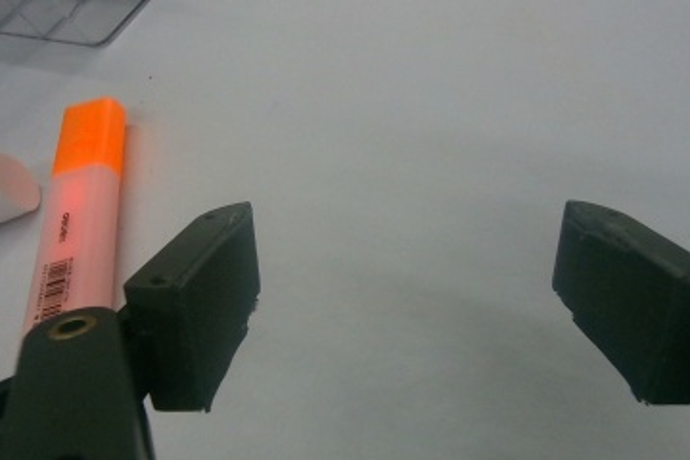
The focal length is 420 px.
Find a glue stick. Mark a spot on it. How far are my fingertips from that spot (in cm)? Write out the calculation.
Where the fingertips would meet: pixel (409, 262), depth: about 11.2 cm
Glue stick: pixel (0, 192), depth: about 15.9 cm
Forward = object depth - fingertip depth = 15.9 - 11.2 = 4.7 cm
Right of the fingertips: about -15.4 cm
Down from the fingertips: about -2.3 cm
Straight-line distance = sqrt(forward^2 + right^2 + down^2) = sqrt(4.7^2 + (-15.4)^2 + (-2.3)^2) = 16.3 cm
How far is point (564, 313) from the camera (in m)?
0.127
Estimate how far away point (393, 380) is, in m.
0.124
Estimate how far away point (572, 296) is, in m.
0.094
